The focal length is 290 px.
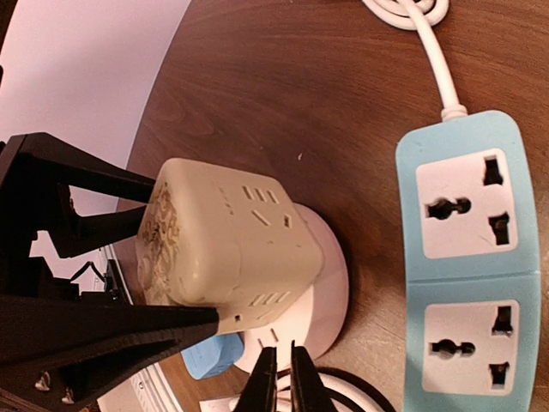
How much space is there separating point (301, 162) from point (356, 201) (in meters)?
0.047

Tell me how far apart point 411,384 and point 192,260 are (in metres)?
0.089

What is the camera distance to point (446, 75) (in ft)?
0.345

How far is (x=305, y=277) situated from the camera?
0.107 meters

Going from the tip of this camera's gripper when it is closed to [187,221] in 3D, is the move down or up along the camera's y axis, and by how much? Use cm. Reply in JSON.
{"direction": "up", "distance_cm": 4.9}

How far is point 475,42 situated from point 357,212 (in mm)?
110

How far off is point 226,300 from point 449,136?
96mm

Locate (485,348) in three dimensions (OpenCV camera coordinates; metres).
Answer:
(0.067, 0.047, 0.070)

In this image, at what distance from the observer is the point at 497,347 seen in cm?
6.7

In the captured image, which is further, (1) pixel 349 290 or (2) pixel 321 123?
(2) pixel 321 123

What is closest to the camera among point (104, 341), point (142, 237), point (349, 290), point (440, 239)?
point (104, 341)

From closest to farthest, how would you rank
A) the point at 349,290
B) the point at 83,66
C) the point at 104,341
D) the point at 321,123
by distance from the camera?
the point at 104,341 → the point at 349,290 → the point at 321,123 → the point at 83,66

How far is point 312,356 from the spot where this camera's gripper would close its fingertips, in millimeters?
51

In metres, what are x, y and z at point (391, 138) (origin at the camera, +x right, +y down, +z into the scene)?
(0.057, -0.033, 0.137)

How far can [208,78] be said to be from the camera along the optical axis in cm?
28.2

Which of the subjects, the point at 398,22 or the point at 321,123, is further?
the point at 321,123

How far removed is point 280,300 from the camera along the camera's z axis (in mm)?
113

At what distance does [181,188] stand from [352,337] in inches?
4.42

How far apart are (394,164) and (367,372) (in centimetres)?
10.7

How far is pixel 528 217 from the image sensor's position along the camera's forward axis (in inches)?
2.64

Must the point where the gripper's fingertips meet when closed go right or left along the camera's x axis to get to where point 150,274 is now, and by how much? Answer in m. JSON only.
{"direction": "left", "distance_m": 0.051}

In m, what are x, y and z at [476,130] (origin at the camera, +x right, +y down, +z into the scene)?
(0.068, -0.025, 0.082)

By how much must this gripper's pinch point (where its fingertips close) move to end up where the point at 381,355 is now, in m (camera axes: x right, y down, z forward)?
(0.049, 0.021, 0.033)

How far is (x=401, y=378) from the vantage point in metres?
0.115

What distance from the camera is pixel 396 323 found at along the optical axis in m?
0.123

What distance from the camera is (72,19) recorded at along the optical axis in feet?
1.044

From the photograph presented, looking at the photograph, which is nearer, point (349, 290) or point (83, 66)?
point (349, 290)
